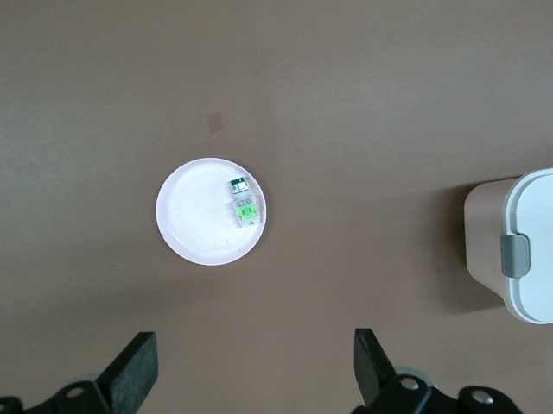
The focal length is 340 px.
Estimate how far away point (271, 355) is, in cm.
62.7
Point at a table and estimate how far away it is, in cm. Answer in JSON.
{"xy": [255, 366], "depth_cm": 62.7}
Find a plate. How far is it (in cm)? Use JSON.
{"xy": [194, 220], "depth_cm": 57.9}
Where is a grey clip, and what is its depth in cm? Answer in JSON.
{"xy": [517, 254], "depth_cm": 48.7}
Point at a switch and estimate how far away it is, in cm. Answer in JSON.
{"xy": [244, 203], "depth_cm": 56.1}
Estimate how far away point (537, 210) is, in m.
0.481
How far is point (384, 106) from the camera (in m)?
0.594
